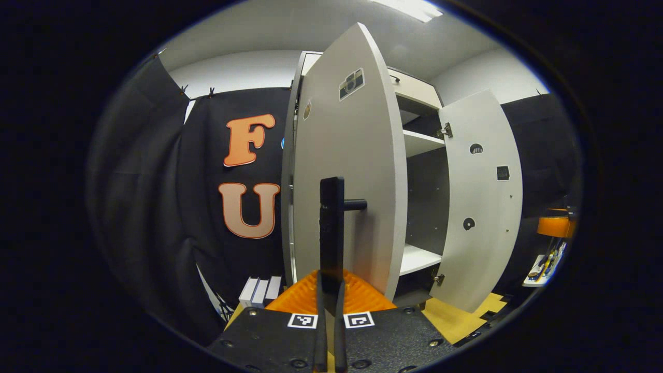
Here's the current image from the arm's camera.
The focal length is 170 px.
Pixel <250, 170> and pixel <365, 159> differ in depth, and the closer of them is pixel <365, 159>.
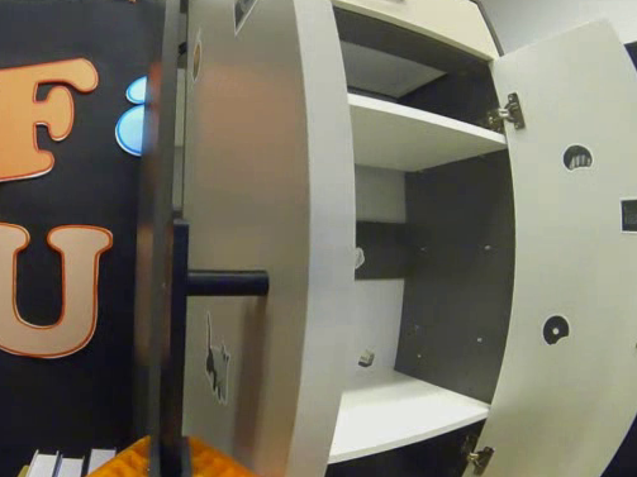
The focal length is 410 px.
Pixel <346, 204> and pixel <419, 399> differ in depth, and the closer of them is pixel <346, 204>.
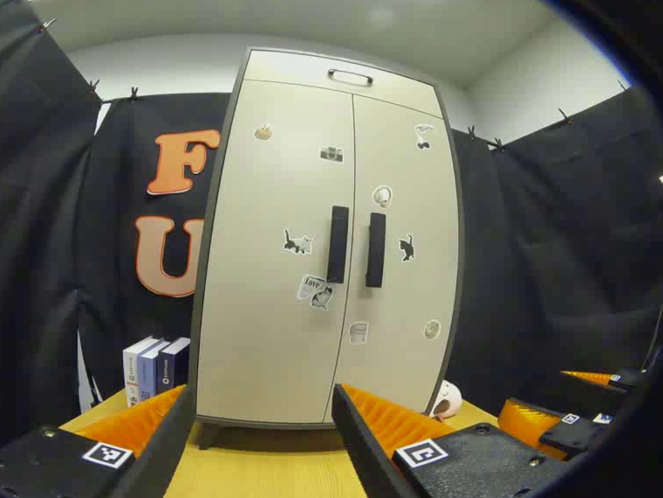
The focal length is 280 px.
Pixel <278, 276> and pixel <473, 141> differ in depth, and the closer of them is pixel <278, 276>.
